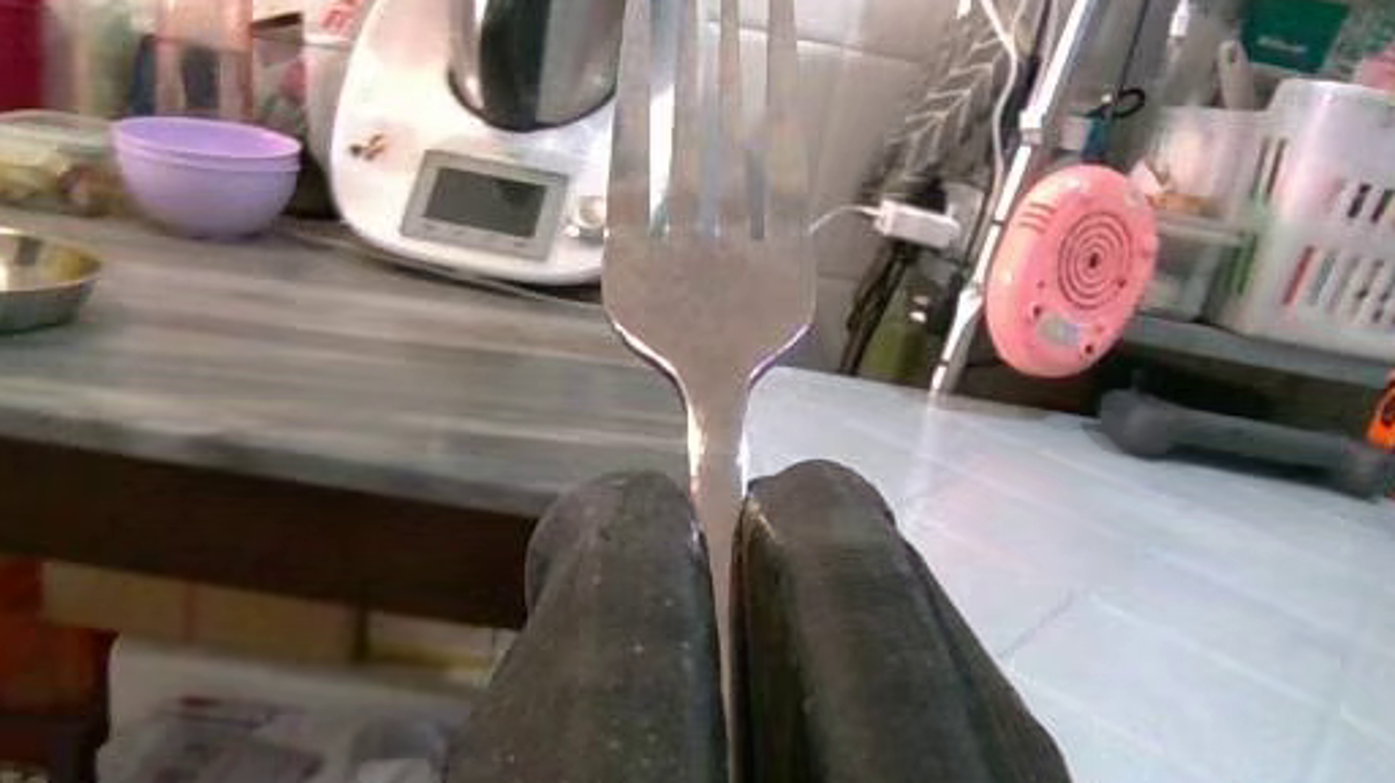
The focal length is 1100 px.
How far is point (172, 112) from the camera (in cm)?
94.3
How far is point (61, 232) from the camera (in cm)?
81.5
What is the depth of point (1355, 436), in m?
0.824
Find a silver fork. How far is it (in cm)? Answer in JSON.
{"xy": [708, 294], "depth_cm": 12.0}
